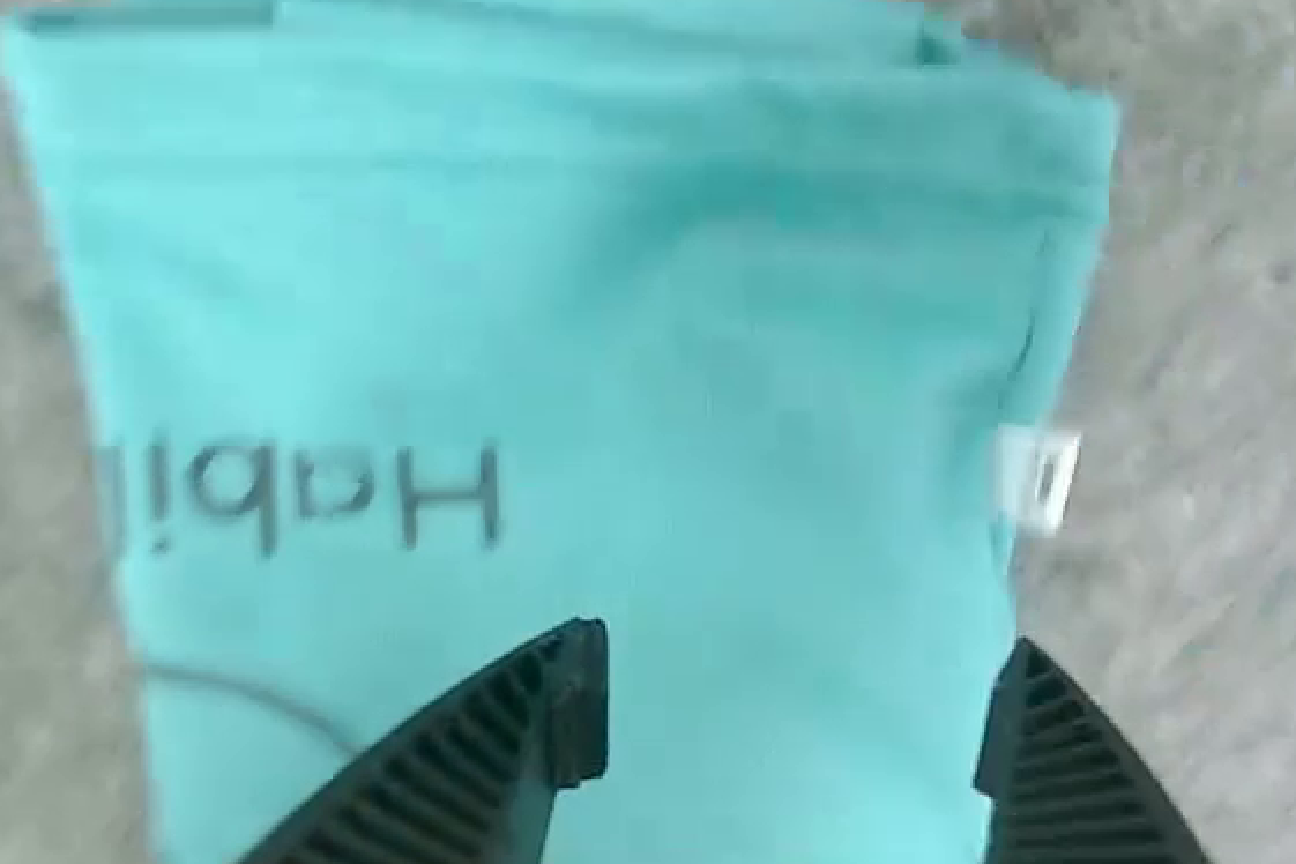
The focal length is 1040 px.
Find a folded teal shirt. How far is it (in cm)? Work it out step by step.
Position in the image: (550, 345)
Edge pixels: (89, 396), (1028, 474)
Span in pixels = √((1028 - 89)² + (474 - 396)²) = 942 px
Physical span ≈ 15.0 cm
Depth = focal length · physical span / span in pixels = 1040 · 15.0 / 942 = 16.6 cm
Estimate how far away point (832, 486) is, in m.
0.17
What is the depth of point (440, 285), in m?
0.16
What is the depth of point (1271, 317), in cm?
20.3
